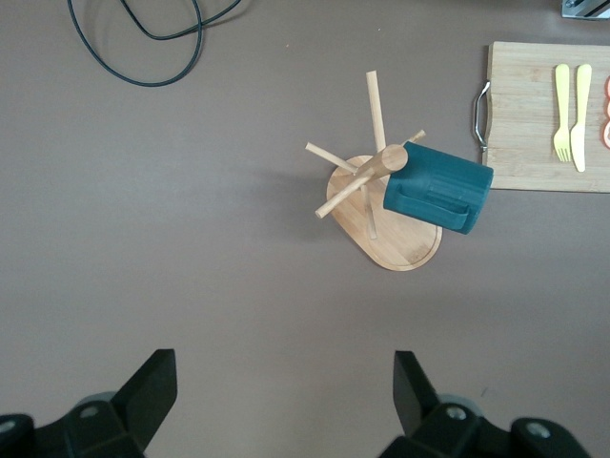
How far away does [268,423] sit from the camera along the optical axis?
64.6 centimetres

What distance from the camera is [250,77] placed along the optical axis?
0.612m

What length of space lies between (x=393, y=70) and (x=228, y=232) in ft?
1.272

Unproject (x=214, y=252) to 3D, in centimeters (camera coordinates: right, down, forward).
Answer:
(-15.8, 3.3, 62.7)

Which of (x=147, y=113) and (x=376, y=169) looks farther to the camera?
(x=147, y=113)

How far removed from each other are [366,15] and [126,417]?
2.186ft

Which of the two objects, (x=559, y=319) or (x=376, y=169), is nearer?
(x=376, y=169)

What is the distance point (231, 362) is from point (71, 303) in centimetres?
29.2

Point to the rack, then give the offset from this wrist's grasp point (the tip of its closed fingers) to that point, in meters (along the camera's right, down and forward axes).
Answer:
(406, 244), offset (0.176, -0.043, 0.459)

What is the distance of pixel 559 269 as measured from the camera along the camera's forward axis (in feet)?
2.093

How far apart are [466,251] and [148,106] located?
0.591 m

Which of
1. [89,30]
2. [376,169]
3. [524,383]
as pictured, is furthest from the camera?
[524,383]

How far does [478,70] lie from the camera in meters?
0.616

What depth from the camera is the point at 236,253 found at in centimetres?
62.8

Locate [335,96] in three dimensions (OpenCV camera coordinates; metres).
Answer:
(0.047, -0.227, 0.616)

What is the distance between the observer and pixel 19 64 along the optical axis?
60.5cm

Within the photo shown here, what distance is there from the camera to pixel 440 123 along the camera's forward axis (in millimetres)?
621

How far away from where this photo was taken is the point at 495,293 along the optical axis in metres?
0.638
